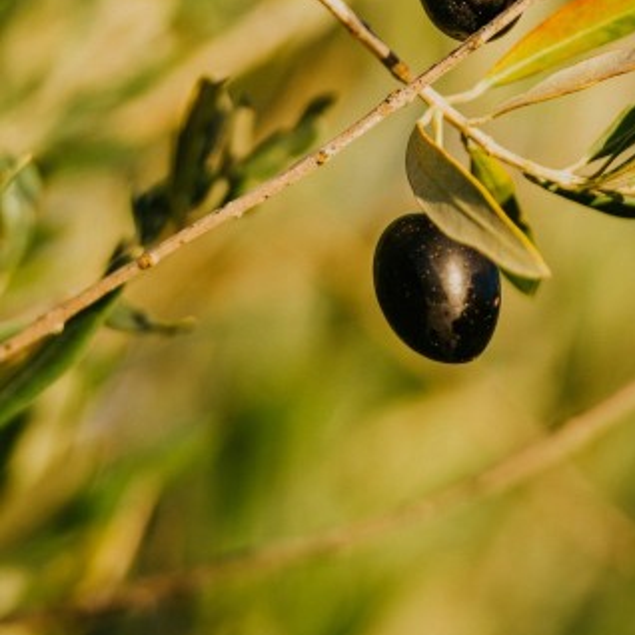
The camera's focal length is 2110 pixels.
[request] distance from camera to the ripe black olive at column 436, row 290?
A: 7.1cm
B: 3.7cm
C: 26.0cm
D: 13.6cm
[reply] C
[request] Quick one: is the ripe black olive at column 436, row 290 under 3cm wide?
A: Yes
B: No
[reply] A
